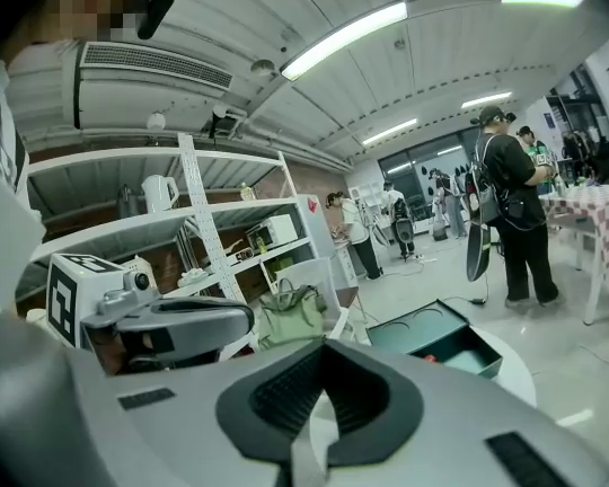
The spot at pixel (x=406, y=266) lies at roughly 2.44m from the camera.
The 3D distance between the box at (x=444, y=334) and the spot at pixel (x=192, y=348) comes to 0.46m.
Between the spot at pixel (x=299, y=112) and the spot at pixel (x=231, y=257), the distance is 2.38m.
